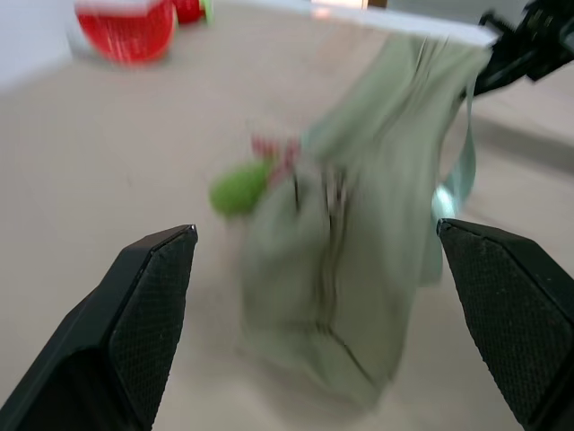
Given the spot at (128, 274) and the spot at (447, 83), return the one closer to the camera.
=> spot at (128, 274)
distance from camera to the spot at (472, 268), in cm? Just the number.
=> 8.7
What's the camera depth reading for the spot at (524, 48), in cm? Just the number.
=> 28.1
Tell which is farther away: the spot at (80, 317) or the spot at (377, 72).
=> spot at (377, 72)
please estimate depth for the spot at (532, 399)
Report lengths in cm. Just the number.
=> 6.4
